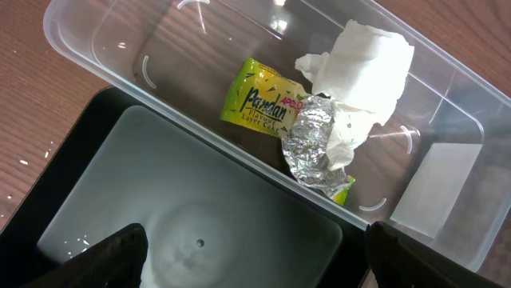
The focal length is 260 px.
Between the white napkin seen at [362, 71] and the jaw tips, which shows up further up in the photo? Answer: the white napkin seen at [362, 71]
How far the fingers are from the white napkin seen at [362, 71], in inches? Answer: 6.2
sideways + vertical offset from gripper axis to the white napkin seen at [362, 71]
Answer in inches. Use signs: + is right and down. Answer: [3.2, -1.4]
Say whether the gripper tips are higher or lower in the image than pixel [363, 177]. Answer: lower
